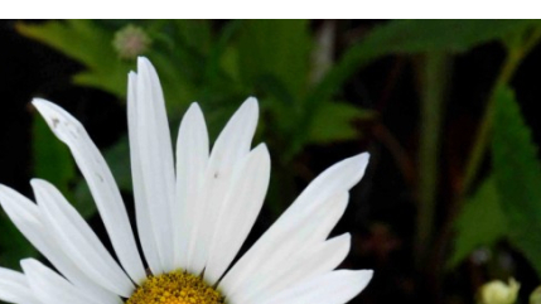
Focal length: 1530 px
Along the camera's viewing axis, the white petal near x=153, y=162 is 25.2 cm out.
In this image, the depth of the white daisy flower is roughly 26.3 cm.
The distance of the green leaf near x=540, y=220 from the white daisy flower near x=178, y=300 is about 9.5 cm.
